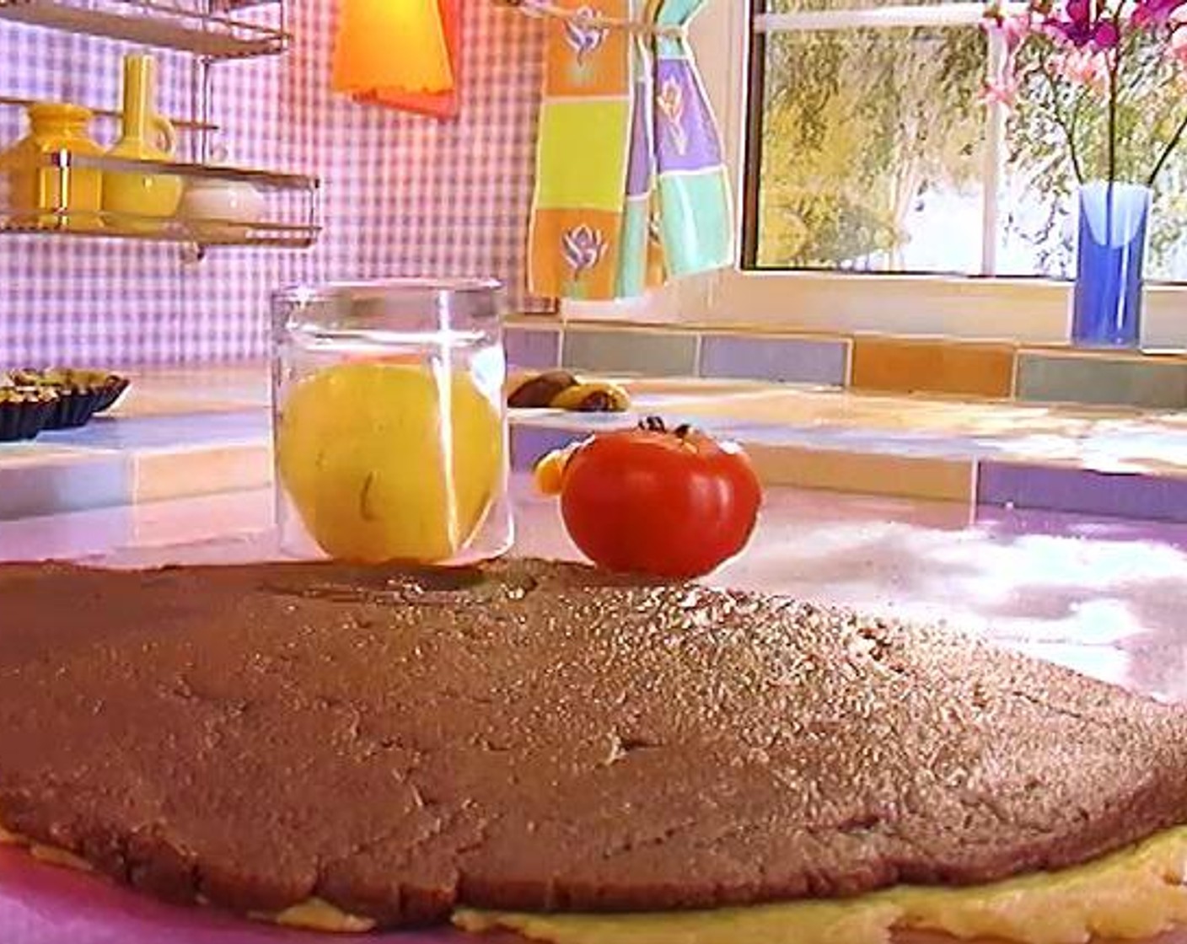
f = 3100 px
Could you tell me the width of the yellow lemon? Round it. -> ~3 inches
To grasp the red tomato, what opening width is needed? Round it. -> ~3 inches
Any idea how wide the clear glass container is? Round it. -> ~3 inches
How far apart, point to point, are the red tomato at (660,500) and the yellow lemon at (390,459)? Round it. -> ~4 inches
